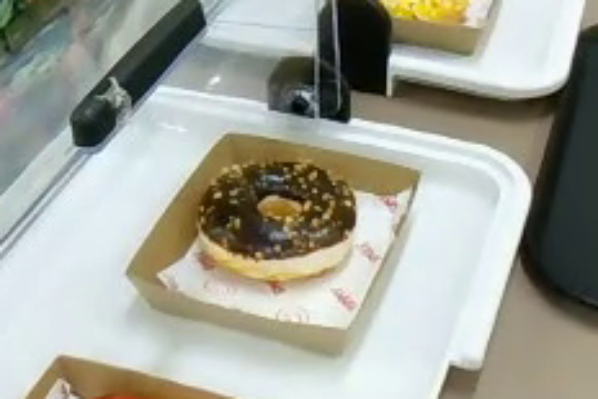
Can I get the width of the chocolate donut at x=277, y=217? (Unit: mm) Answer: 91 mm, roughly.
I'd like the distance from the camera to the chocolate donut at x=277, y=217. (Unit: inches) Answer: It's about 21.7 in away.
